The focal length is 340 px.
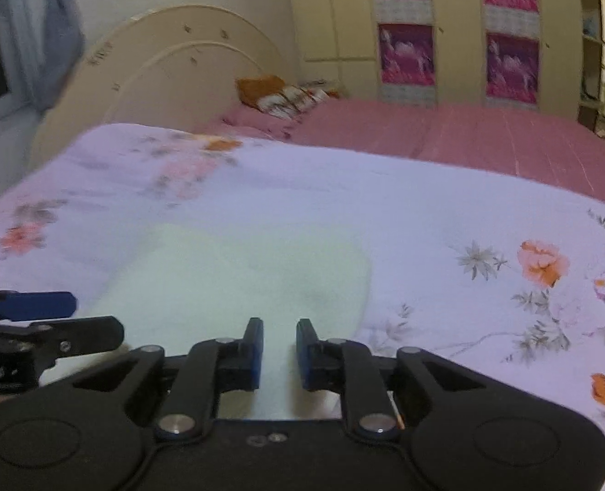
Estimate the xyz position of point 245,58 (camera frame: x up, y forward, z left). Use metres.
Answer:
(1.027, 1.660, 0.301)

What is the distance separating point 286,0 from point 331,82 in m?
0.705

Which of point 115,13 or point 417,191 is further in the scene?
point 115,13

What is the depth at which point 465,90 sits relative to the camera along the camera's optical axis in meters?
1.990

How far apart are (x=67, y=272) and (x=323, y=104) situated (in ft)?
6.122

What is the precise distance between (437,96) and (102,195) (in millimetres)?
2297

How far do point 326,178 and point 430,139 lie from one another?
39.13 inches

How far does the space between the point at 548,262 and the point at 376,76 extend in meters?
2.310

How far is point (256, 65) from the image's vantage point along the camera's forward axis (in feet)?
5.790

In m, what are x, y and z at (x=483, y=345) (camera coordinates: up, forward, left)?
(-0.065, 0.197, -0.121)

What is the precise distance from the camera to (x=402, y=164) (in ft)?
1.346

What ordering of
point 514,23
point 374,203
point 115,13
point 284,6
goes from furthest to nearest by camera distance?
point 284,6
point 514,23
point 115,13
point 374,203

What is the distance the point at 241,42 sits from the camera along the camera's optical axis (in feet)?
5.243

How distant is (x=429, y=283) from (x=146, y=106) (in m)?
1.303

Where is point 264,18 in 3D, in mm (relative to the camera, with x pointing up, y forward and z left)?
(1434, 1800, 218)

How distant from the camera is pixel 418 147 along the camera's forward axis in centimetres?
121.8

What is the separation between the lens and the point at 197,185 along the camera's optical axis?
0.413 metres

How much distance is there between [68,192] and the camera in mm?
440

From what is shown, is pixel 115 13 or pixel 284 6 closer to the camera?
pixel 115 13

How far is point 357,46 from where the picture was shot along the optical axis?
2100 mm

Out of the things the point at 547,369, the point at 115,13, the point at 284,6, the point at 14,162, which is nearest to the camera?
the point at 547,369

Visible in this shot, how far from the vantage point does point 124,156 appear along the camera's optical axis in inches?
19.50

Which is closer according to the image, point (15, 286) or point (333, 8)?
point (15, 286)
